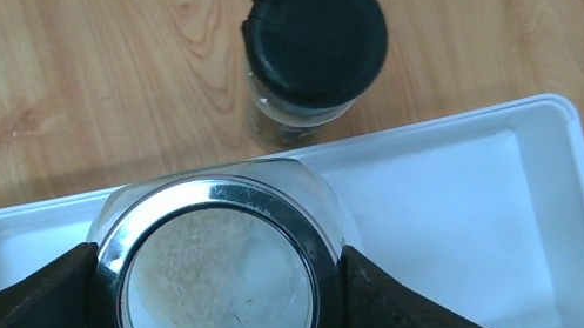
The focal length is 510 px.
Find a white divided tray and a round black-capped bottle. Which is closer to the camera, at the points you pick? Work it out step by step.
White divided tray: at (464, 187), depth ≈ 24.0 cm
Round black-capped bottle: at (313, 27), depth ≈ 14.1 cm
Depths: 14.1 < 24.0
Closer: round black-capped bottle
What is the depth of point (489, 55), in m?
0.247
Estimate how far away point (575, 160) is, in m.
0.202
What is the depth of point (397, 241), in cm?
23.9
